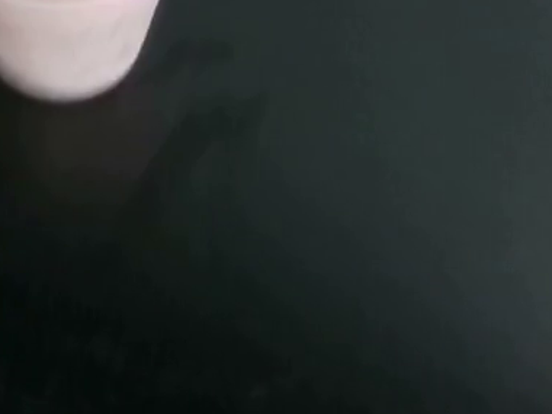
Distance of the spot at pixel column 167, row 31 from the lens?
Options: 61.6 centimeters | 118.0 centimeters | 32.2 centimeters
32.2 centimeters
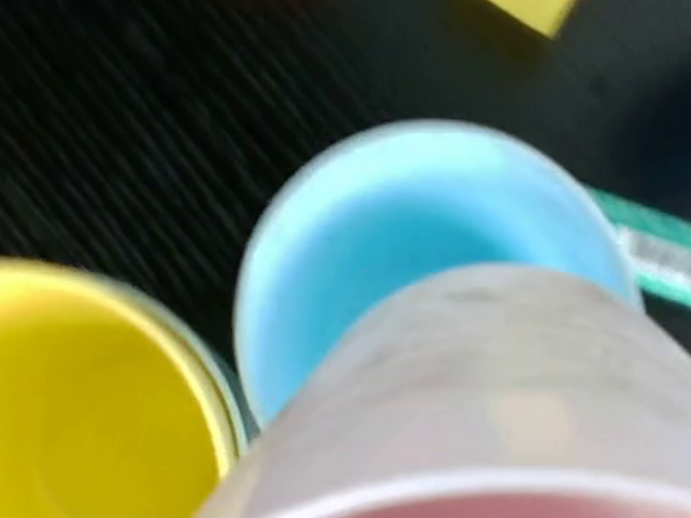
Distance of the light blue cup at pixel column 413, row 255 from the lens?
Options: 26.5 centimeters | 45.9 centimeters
26.5 centimeters
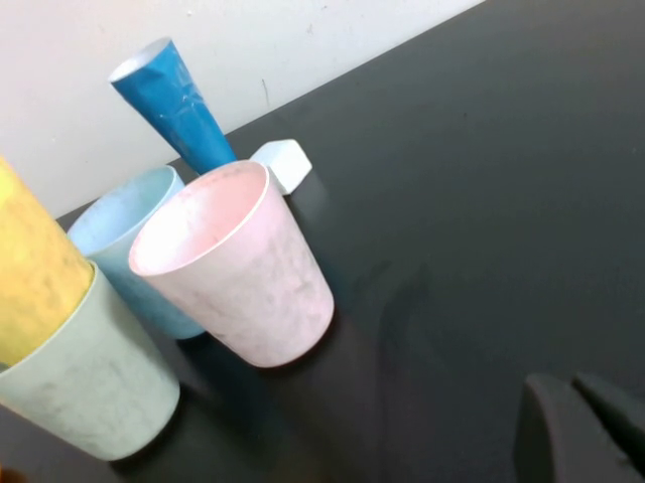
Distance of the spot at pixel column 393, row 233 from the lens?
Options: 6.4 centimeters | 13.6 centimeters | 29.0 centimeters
29.0 centimeters
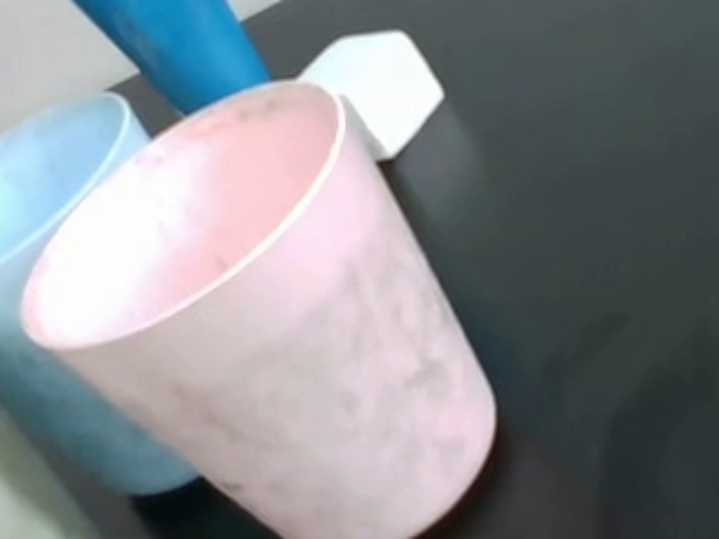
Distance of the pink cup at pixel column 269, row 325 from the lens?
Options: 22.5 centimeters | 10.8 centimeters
22.5 centimeters
